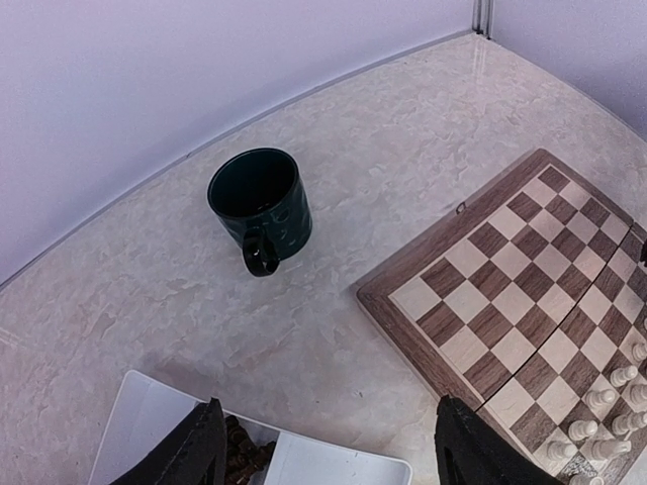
Physically, the dark mug at pixel (257, 196) is about 11.3cm in length.
The Euclidean distance from the dark mug at pixel (257, 196) to the pawn at pixel (580, 429) measures 37.6cm.
The span of the dark mug at pixel (257, 196) from edge to edge is 7.9cm.
Of the pair the pawn at pixel (580, 429) and the dark mug at pixel (257, 196), the one farther out is the dark mug.
